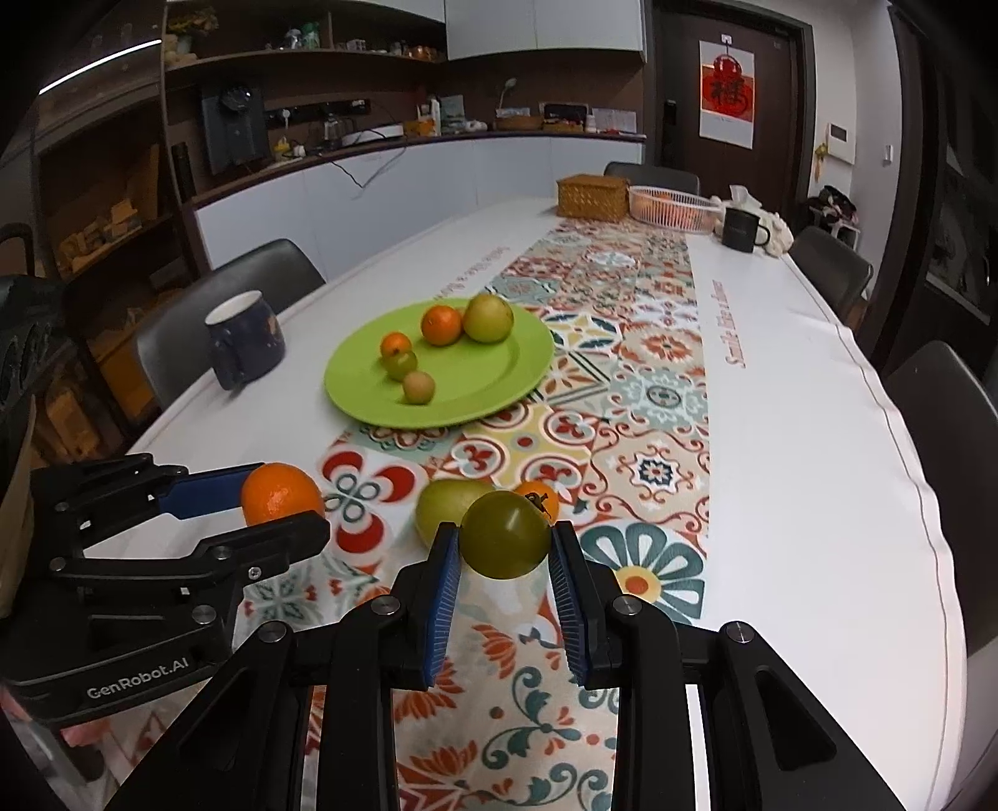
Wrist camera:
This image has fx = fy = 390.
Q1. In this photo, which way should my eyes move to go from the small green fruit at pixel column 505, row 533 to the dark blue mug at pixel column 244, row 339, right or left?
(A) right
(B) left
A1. B

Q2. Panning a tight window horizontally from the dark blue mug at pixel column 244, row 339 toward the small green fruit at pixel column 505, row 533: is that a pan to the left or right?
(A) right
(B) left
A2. A

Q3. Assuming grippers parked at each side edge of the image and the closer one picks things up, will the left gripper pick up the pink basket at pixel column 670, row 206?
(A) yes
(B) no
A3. B

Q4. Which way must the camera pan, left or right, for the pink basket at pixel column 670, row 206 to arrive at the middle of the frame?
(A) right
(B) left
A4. A

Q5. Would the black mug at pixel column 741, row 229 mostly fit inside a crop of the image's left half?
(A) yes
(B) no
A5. B

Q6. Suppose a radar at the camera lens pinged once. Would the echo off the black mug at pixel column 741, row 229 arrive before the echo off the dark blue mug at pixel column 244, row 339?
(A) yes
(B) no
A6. B

